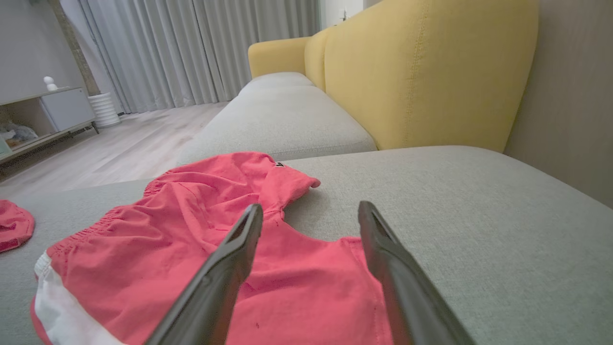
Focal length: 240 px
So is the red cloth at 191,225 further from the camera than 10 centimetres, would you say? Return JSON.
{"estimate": true}
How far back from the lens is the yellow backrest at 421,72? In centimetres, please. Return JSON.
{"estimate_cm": 49.4}
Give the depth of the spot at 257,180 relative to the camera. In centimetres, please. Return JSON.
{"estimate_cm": 29.3}
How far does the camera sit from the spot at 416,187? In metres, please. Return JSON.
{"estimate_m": 0.311}
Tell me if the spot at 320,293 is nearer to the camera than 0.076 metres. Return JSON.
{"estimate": false}
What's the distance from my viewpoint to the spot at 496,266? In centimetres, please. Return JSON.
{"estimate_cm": 19.9}
